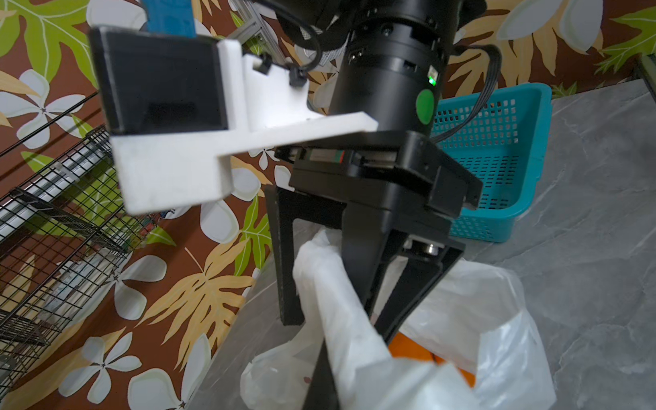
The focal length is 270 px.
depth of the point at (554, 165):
42.5 centimeters
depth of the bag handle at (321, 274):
9.9 centimeters
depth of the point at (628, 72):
48.1 centimeters
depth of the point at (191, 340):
56.2 centimeters
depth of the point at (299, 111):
10.3 centimeters
